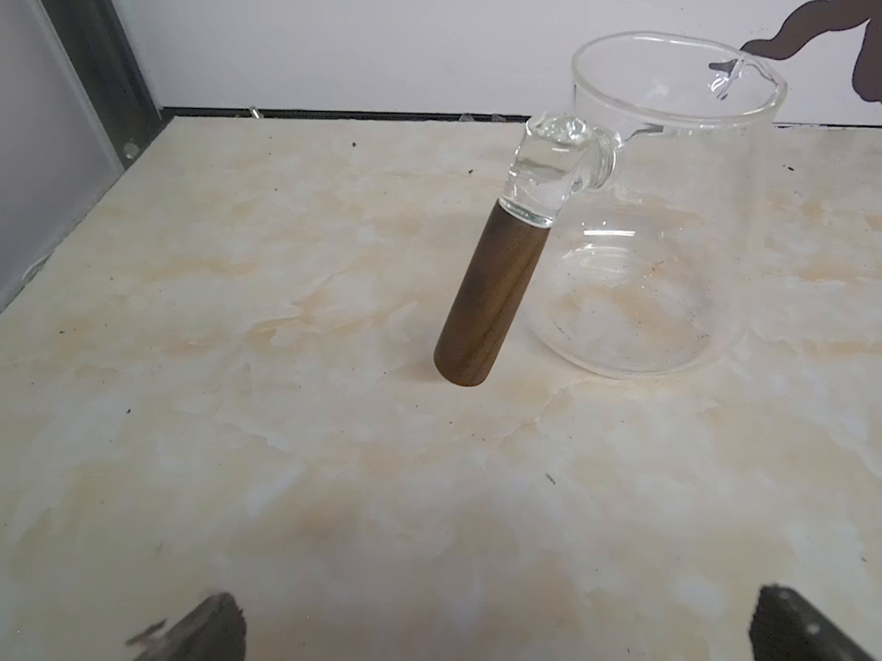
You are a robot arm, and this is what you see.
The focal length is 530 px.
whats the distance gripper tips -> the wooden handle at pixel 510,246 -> Roughly 10.6 cm.
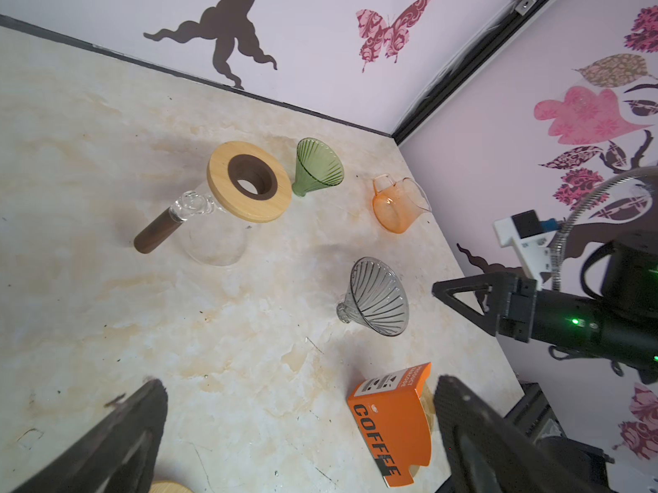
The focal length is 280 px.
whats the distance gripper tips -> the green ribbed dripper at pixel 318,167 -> Roughly 44.8 cm.
